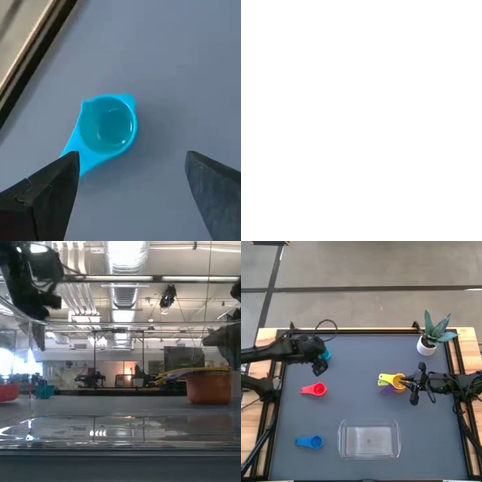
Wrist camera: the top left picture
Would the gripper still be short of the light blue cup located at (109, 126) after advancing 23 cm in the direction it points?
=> no
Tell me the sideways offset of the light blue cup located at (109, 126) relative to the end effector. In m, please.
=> 0.015 m to the left, approximately.
